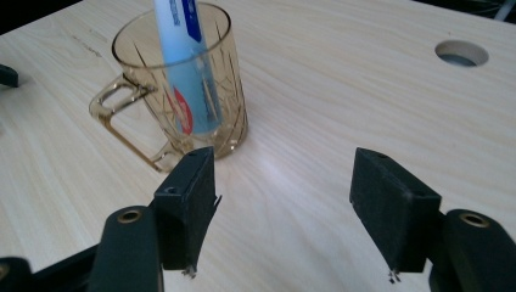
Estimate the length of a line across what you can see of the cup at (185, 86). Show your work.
True size: about 9.6 cm
Opposite edges: (90, 103), (239, 77)
Apparent size = sqrt((239 - 90)^2 + (103 - 77)^2) = 151 px
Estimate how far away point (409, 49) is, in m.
0.29
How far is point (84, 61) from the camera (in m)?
0.34
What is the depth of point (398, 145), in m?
0.22
